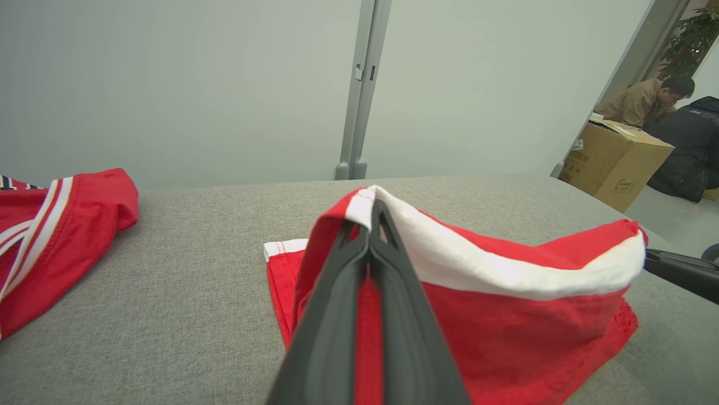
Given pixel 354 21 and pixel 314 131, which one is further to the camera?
pixel 314 131

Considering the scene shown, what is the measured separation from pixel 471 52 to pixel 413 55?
0.561ft

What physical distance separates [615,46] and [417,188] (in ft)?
3.203

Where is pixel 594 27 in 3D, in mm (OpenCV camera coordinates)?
(704, -501, 779)

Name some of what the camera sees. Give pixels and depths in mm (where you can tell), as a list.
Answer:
- counter (169, 293): 213 mm
- cardboard box (615, 163): 982 mm
- jersey (57, 236): 199 mm
- person (646, 101)
- shorts (505, 326)

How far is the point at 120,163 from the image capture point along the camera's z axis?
494 mm

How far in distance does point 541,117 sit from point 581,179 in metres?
0.384

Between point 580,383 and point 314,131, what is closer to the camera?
point 580,383

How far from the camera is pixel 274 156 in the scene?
25.73 inches

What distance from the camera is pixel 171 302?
0.679 ft

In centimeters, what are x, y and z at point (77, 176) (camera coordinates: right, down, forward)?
(-25.5, -1.7, 23.8)

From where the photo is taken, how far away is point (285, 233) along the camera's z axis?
292 millimetres

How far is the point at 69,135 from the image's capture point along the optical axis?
433mm

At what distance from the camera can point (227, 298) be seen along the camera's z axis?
0.218 meters

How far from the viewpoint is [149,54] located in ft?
1.413

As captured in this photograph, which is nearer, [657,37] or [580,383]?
[580,383]

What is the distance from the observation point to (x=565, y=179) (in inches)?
44.84

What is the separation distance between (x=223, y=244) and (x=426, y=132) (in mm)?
673
